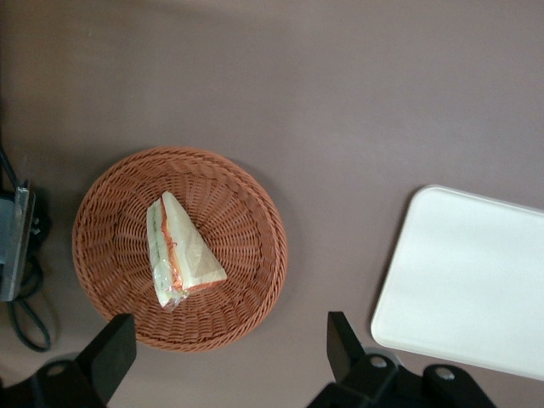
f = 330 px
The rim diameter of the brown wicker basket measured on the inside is 273 mm.
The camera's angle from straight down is 11°.
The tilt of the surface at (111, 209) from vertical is 28°.
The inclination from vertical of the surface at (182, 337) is 34°.
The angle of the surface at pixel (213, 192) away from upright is 83°.
